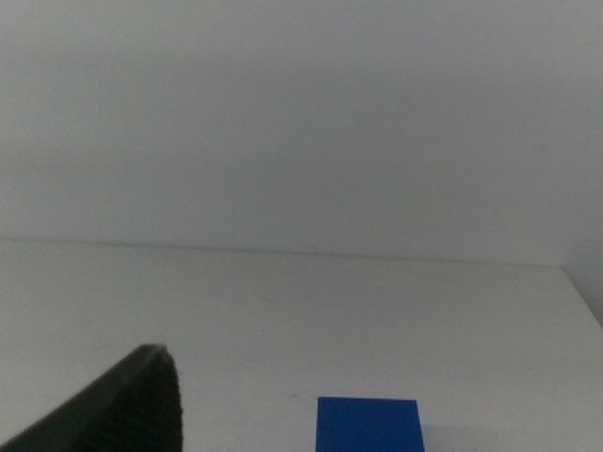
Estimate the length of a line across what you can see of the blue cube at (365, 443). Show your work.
Actual span ≈ 4.9 cm
Edges: (316, 443), (423, 443)
Apparent span = 423 - 316 = 107 px
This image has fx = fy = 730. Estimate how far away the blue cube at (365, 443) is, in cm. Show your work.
Distance from the camera = focal length · actual span / apparent span = 730 · 4.9 / 107 = 33.4 cm
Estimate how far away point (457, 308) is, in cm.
59.1
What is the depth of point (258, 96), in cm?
62.9
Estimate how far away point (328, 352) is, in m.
0.51
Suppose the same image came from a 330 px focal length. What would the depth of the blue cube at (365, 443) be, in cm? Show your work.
Distance from the camera = focal length · actual span / apparent span = 330 · 4.9 / 107 = 15.1 cm
